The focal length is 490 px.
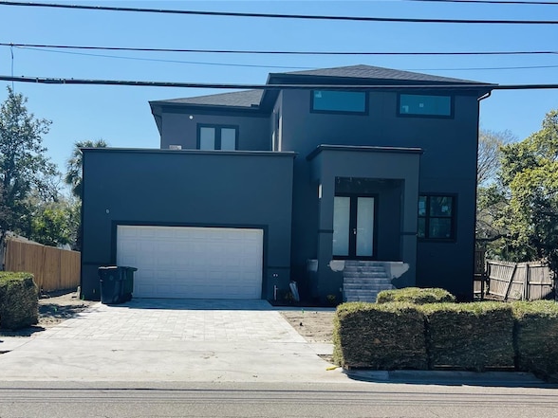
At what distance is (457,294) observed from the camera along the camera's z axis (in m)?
18.3

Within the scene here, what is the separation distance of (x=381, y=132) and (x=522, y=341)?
36.9 feet

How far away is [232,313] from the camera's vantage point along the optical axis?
13.7 m

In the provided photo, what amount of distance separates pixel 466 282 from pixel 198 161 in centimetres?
1089

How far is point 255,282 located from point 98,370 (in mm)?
9394

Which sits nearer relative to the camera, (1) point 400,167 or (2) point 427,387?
(2) point 427,387

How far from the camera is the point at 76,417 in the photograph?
18.1ft

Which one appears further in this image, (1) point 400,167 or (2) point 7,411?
(1) point 400,167

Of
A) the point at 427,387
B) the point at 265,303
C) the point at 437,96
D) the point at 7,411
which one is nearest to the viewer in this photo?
the point at 7,411

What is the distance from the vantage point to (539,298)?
19398 mm

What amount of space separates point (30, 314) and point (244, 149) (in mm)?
12240

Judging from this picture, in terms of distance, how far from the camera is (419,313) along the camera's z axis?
8335mm

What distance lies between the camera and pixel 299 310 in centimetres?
1463

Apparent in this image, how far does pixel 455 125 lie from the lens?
1867 centimetres

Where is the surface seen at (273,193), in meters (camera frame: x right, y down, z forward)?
(-0.18, -0.53, 16.89)

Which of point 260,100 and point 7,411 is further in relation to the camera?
point 260,100

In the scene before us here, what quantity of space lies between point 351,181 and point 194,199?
5844mm

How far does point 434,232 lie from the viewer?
18.5 m

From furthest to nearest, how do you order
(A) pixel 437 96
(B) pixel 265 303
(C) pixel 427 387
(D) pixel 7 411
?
1. (A) pixel 437 96
2. (B) pixel 265 303
3. (C) pixel 427 387
4. (D) pixel 7 411

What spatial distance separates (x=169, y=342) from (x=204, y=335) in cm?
104

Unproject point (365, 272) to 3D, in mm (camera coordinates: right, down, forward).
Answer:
(2926, 2143, 16517)

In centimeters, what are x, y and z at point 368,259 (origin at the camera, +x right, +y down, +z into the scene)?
(334, 187, 1827)

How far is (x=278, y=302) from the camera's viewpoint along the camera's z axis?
15939mm
